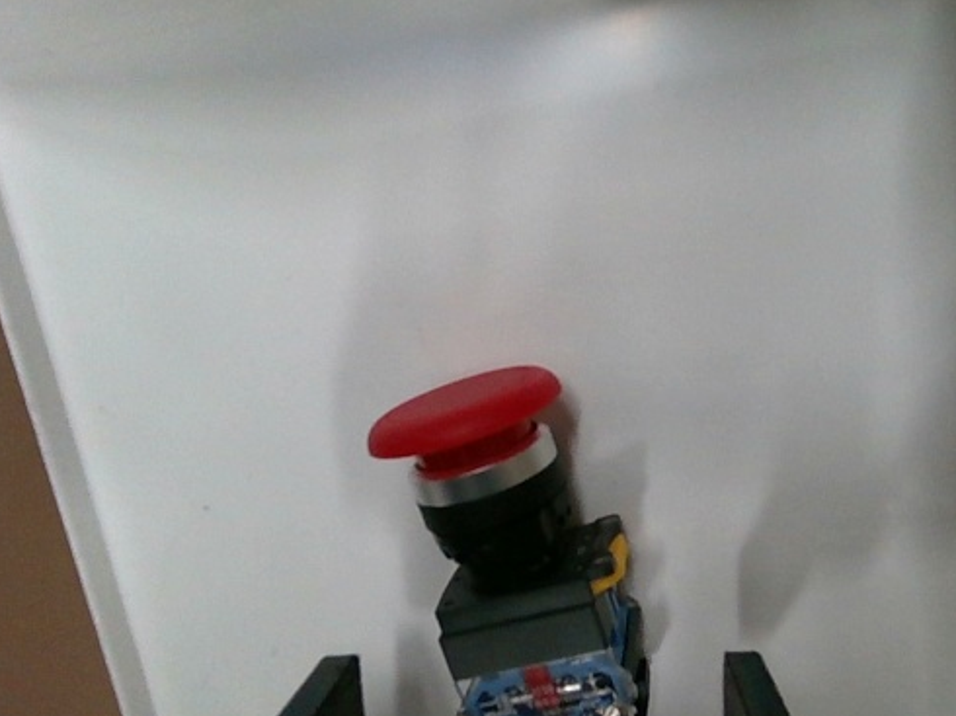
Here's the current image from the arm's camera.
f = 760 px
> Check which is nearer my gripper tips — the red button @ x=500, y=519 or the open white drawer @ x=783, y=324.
the red button
